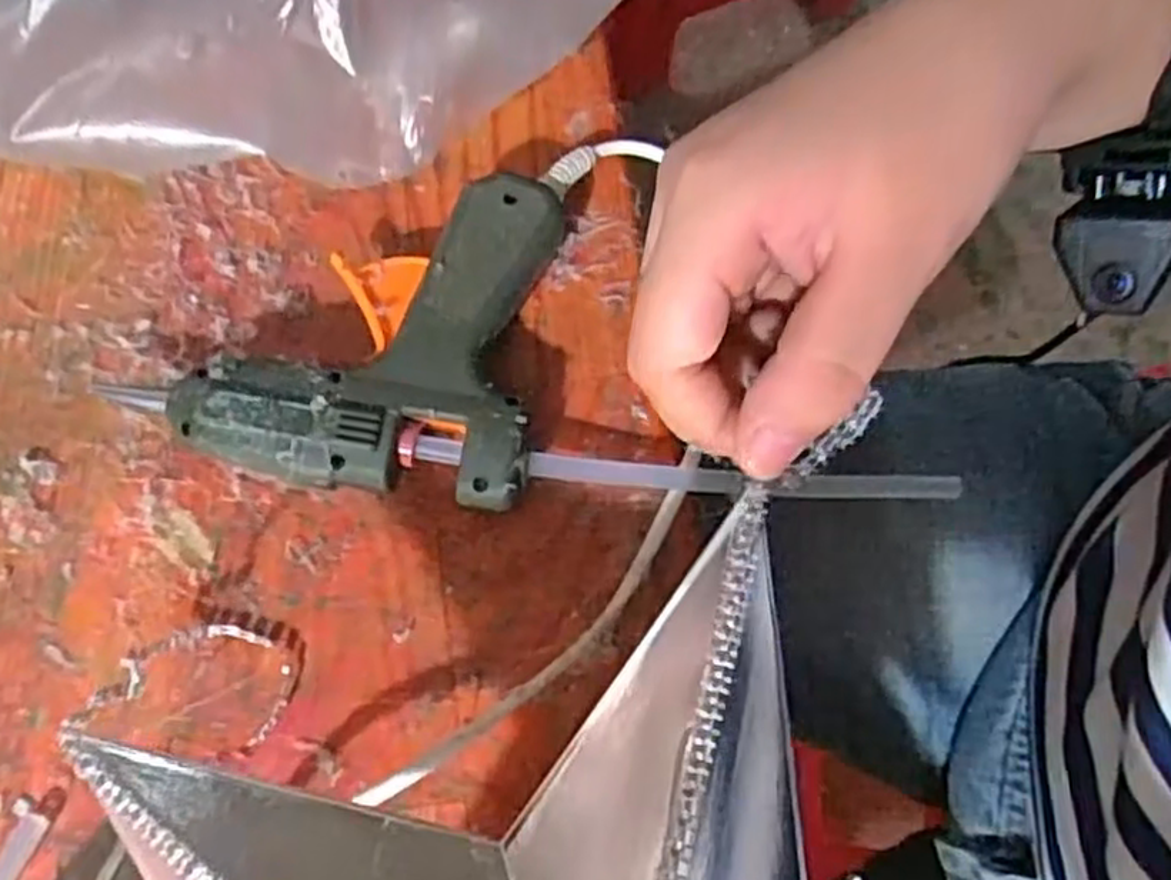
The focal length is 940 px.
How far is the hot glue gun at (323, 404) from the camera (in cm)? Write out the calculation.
Endpoints: (108, 395), (514, 398)
Real size ≈ 13.3 cm
Size in the image = √((514 - 108)² + (398 - 395)²) = 406 px
Depth = focal length × real size / size in the image = 940 × 13.3 / 406 = 30.8 cm
